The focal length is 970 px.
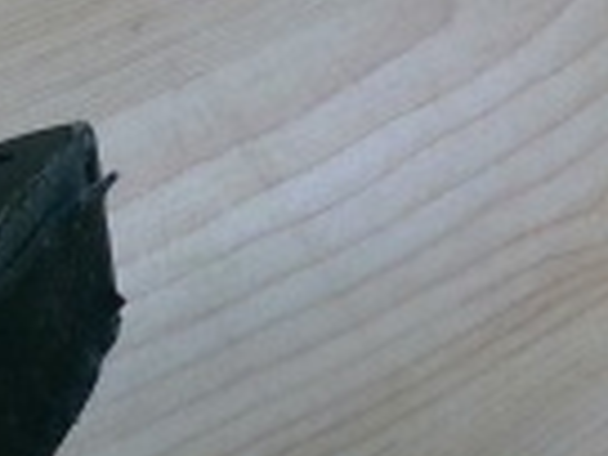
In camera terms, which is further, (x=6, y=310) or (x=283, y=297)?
(x=283, y=297)

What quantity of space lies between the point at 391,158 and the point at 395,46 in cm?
2.9

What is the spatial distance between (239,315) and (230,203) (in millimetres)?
23

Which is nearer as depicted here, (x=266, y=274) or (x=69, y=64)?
(x=266, y=274)

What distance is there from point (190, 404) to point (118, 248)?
0.111ft

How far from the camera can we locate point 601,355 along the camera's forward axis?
18.0 centimetres

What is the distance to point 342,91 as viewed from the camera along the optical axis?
0.205 metres

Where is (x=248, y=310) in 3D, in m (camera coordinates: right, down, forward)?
(-0.010, 0.015, 0.183)

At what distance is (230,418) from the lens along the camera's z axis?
0.174 metres

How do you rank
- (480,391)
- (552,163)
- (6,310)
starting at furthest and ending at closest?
(552,163)
(480,391)
(6,310)

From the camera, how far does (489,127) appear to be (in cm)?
20.2

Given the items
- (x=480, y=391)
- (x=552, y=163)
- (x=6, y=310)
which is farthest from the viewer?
(x=552, y=163)

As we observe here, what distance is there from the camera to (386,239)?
190mm

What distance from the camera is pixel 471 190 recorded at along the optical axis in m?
0.196

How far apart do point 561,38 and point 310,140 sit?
0.209ft

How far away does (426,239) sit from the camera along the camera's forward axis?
190 millimetres

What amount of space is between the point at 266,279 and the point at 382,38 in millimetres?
63

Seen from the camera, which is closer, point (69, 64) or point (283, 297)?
point (283, 297)

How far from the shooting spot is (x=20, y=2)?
0.213 metres

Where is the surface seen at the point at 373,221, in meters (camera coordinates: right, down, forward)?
(0.014, -0.001, 0.192)

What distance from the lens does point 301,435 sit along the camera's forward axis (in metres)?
0.172

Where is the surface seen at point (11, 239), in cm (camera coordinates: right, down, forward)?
(-2.5, 0.1, 8.8)

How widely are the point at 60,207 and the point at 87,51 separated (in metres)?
0.118
